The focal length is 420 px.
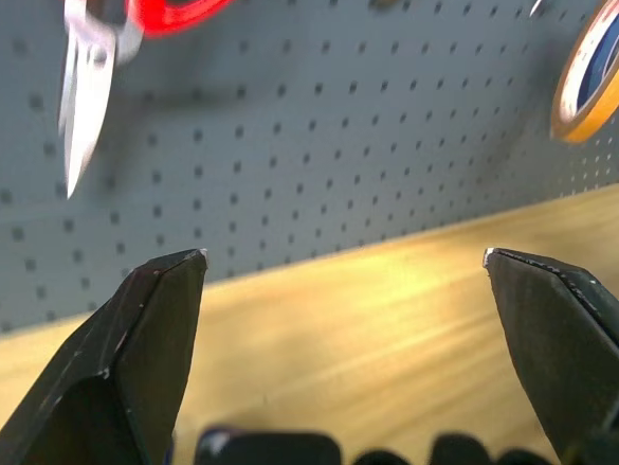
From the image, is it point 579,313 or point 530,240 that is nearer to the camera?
point 579,313

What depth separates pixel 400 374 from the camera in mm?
262

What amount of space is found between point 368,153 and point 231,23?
13.7cm

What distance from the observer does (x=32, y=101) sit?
0.187 meters

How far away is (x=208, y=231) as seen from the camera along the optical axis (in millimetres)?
283

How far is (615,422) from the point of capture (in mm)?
63

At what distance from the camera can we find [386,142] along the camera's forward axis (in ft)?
1.003

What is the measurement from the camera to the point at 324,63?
0.791 ft

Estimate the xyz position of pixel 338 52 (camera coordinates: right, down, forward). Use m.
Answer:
(0.017, -0.105, 0.241)

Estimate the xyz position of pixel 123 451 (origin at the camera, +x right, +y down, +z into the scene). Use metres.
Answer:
(-0.029, 0.034, 0.065)

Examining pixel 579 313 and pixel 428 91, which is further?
pixel 428 91

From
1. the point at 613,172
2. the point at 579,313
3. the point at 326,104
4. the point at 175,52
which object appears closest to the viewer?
the point at 579,313

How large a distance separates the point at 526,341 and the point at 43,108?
21.3cm

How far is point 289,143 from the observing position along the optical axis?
0.267 m

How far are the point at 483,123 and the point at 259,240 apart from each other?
20.6 centimetres

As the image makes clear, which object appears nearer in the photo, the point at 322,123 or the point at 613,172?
the point at 322,123

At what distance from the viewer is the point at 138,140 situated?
0.221m

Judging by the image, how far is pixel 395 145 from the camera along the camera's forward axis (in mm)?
311

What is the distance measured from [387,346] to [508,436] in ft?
0.280

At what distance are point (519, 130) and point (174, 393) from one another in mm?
378

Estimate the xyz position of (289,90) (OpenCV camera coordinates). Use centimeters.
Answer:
(-1.2, -8.3, 24.2)

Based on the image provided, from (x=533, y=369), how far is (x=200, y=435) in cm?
18.6

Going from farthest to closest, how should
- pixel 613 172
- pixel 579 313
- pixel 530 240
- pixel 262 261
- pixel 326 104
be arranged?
pixel 613 172 > pixel 530 240 > pixel 262 261 > pixel 326 104 > pixel 579 313
